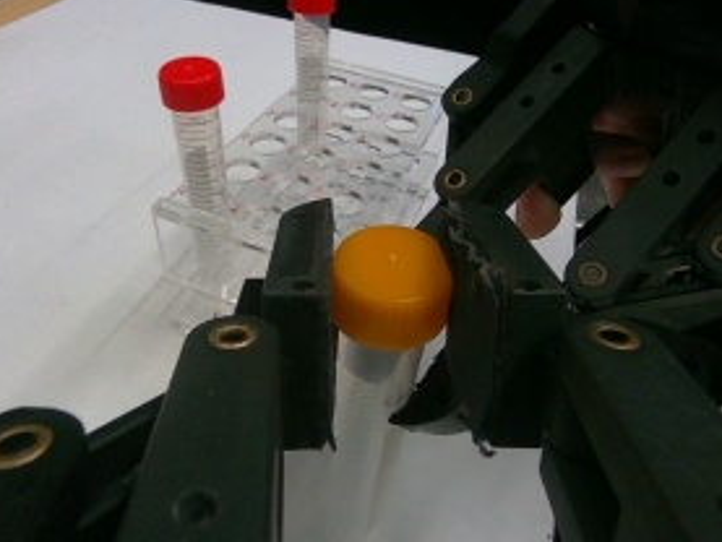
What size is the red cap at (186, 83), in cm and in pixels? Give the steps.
Physical size ≈ 2.0 cm
Edge pixels: (160, 83), (222, 83)
Size in pixels = 222 - 160 = 62 px
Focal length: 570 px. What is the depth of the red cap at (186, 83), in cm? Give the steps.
Depth = focal length × physical size / size in pixels = 570 × 2.0 / 62 = 18.4 cm
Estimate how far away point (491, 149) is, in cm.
13.0
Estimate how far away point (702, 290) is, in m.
0.099
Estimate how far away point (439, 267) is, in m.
0.087
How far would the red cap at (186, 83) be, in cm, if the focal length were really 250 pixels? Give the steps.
Depth = focal length × physical size / size in pixels = 250 × 2.0 / 62 = 8.1 cm
